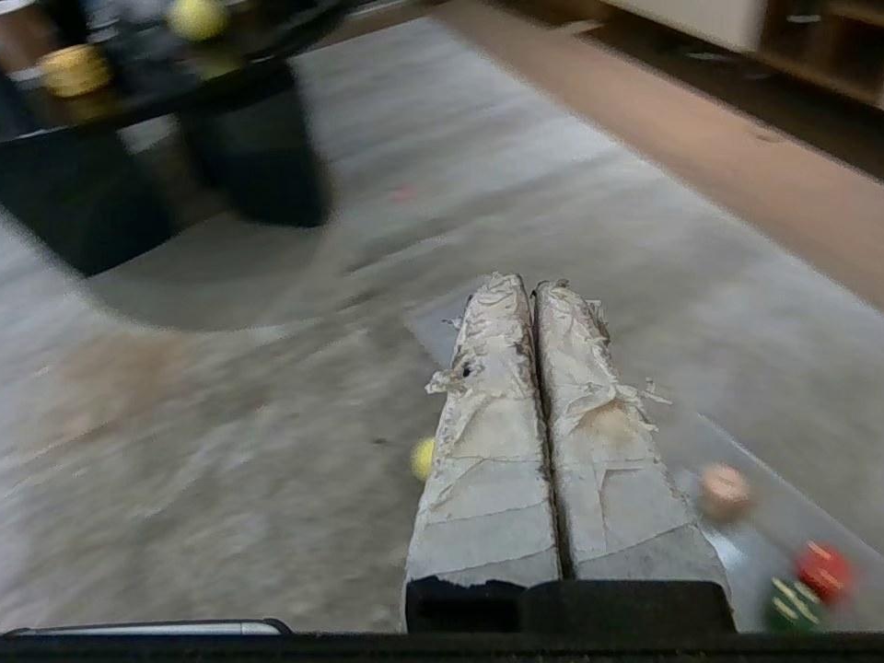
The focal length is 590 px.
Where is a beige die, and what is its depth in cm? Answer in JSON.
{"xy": [725, 492], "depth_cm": 70.7}
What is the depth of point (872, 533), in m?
0.70
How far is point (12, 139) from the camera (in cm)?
76.6
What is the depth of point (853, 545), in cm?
64.0
